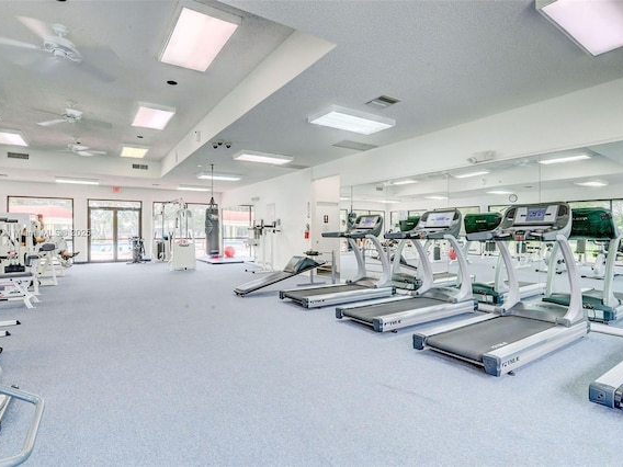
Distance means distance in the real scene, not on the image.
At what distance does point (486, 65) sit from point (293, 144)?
3.56 m

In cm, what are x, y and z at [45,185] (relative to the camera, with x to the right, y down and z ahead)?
(-889, -159, 1099)

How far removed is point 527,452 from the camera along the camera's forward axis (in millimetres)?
1817

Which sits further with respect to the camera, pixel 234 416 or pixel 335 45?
pixel 335 45

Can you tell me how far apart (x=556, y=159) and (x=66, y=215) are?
13740 mm

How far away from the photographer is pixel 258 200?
11341 millimetres

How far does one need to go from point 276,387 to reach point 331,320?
1.88 metres

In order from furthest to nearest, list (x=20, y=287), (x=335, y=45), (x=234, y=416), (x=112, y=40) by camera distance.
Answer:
(x=20, y=287) → (x=112, y=40) → (x=335, y=45) → (x=234, y=416)

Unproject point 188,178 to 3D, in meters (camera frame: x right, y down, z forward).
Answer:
(-3.76, -1.69, 10.15)

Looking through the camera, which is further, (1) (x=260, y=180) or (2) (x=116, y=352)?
(1) (x=260, y=180)

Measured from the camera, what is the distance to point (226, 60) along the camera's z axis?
4.12 metres

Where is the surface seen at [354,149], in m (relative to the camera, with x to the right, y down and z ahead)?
(0.88, -1.73, 6.96)

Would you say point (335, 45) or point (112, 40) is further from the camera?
point (112, 40)

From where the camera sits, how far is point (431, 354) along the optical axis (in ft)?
10.4

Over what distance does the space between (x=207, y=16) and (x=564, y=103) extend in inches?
167

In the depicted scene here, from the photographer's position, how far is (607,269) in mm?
4208

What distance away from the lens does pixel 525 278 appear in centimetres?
650

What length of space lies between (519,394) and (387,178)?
15.5 ft

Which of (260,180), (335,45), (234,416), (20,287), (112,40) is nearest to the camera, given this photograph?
(234,416)

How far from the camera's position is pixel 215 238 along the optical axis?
13.0 m

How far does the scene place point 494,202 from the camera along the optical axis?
5.49 metres

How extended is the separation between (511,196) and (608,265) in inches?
58.4

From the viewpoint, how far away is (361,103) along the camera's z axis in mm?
4439
